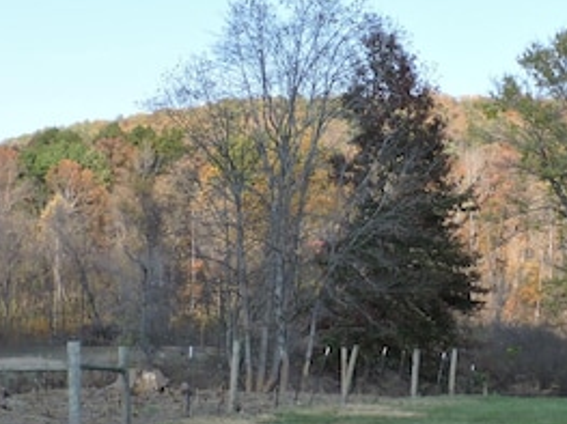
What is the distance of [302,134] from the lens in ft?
128

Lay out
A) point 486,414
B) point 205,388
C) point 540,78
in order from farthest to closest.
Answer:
point 540,78 → point 205,388 → point 486,414

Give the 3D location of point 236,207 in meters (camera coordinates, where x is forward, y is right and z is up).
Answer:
(38.23, -1.43, 0.13)

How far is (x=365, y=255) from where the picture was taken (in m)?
40.2

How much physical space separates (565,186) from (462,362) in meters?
8.68

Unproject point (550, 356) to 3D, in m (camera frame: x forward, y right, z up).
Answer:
(44.63, 9.71, -5.26)

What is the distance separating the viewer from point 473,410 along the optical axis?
93.6ft

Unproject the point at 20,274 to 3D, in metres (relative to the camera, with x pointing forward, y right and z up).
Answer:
(75.56, -15.52, -3.72)

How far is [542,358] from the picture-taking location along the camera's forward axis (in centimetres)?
4456

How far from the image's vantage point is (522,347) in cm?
4553

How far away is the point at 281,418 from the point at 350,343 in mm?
16798

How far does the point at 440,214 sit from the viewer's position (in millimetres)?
41847

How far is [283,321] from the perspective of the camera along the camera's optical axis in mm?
36026

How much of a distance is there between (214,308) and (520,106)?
1876 centimetres

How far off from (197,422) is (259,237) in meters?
17.2

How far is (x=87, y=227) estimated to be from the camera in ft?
263

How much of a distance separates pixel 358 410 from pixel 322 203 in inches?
862

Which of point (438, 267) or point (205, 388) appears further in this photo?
point (438, 267)

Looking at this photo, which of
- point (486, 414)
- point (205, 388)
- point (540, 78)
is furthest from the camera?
point (540, 78)

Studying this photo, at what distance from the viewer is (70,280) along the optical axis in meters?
79.0

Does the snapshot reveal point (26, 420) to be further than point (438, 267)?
No

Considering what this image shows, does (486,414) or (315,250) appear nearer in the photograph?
(486,414)

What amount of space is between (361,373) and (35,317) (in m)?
35.4
